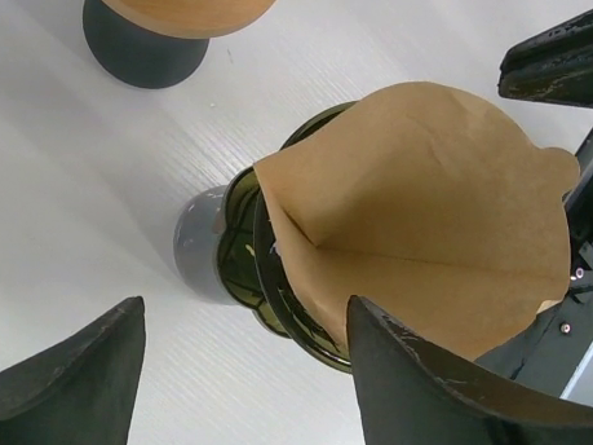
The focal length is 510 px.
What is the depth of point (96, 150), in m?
0.357
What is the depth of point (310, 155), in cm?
18.3
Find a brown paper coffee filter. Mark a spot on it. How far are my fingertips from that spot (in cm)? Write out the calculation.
Where the fingertips would meet: at (244, 307), depth ≈ 14.9 cm
Brown paper coffee filter: at (420, 205), depth ≈ 20.2 cm
Ahead = object depth - fingertip depth = 20.2 - 14.9 = 5.3 cm
Right of the fingertips ≈ 7.0 cm
Down from the fingertips ≈ -3.5 cm
Straight-line distance = sqrt(ahead^2 + right^2 + down^2) = sqrt(5.3^2 + 7.0^2 + (-3.5)^2) = 9.5 cm
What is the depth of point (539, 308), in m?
0.182
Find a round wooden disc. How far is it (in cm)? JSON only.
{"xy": [173, 0], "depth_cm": 23.7}
